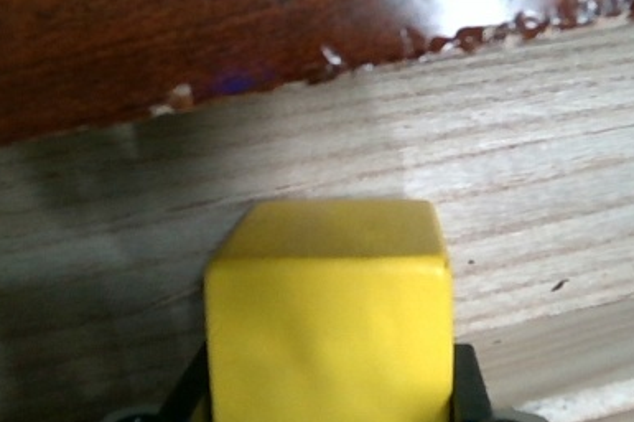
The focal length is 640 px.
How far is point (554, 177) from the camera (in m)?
0.193
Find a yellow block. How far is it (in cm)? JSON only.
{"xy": [326, 292], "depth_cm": 13.1}
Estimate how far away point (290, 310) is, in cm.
13.1
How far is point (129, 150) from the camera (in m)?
0.172
